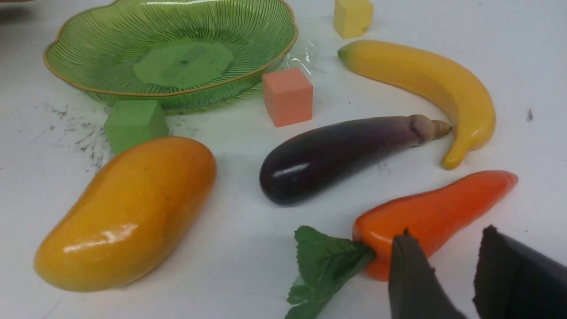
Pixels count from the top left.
Operator: Ignore everything else; how wide is the pink cube at <288, 87> in centimetres?
Robot: 4.4 cm
Operator: Now determine: the banana at <396, 64> or the plate at <182, 52>, which is farther from the camera?
Robot: The plate
Operator: Which has the lower depth value, the red-orange pepper at <436, 212> or the pink cube at <288, 87>?
Robot: The red-orange pepper
